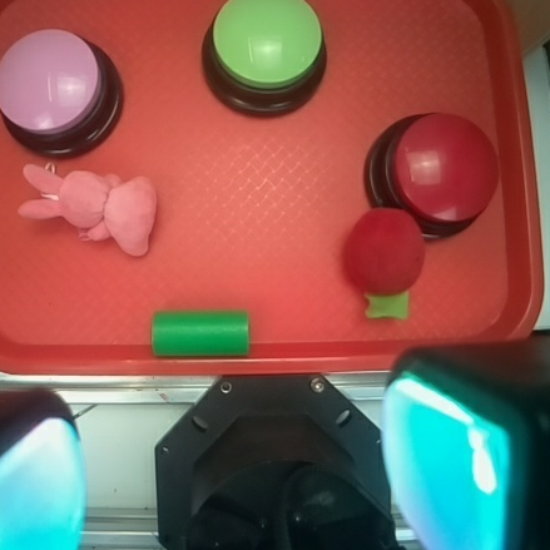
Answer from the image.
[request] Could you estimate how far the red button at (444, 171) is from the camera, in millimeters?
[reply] Roughly 252 millimeters.
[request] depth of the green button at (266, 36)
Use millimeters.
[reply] Roughly 262 millimeters.
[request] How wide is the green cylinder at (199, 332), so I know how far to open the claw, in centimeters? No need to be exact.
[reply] I'd say 3 centimeters.
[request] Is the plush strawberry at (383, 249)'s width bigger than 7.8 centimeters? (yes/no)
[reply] no
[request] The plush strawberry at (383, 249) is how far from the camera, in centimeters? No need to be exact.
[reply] Its depth is about 25 centimeters.
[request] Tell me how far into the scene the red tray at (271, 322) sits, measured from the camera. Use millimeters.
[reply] The depth is 285 millimeters.
